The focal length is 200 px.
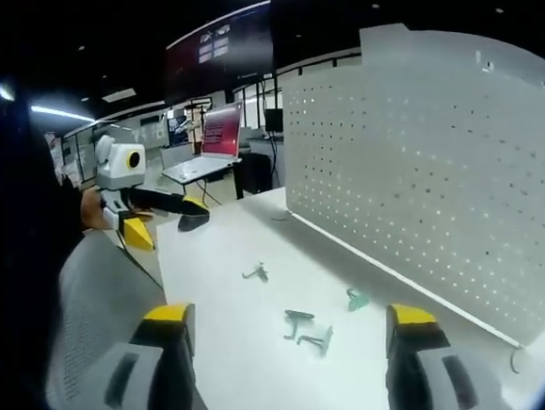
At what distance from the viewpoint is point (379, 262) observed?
13.42 inches

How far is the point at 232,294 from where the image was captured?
31.8 cm

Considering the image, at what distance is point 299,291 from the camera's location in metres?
0.32

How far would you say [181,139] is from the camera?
440.5cm

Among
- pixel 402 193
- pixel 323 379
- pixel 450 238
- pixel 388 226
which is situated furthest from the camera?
pixel 388 226

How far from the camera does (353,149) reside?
1.089 feet

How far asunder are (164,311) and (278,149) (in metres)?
2.66

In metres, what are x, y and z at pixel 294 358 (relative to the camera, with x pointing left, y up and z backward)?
(-0.024, -0.200, -0.202)

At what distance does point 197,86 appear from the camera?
0.69 m

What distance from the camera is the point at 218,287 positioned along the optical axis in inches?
13.18

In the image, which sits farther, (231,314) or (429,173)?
(231,314)

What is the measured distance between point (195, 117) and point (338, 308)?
17.414 feet

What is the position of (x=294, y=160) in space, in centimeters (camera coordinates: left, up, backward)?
(-5.4, 11.2, -49.5)

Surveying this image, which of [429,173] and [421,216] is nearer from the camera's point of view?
[429,173]

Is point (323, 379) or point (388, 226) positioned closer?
point (323, 379)

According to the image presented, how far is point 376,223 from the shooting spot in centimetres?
33.1

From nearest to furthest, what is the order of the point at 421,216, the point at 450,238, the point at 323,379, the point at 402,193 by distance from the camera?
1. the point at 323,379
2. the point at 450,238
3. the point at 421,216
4. the point at 402,193

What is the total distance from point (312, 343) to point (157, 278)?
1.102 feet

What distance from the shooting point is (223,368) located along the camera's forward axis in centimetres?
19.0

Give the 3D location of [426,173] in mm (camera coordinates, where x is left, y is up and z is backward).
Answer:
(-222, 48, -223)

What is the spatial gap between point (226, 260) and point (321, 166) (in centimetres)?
28.8

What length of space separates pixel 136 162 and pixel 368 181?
375mm

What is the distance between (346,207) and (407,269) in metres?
0.17
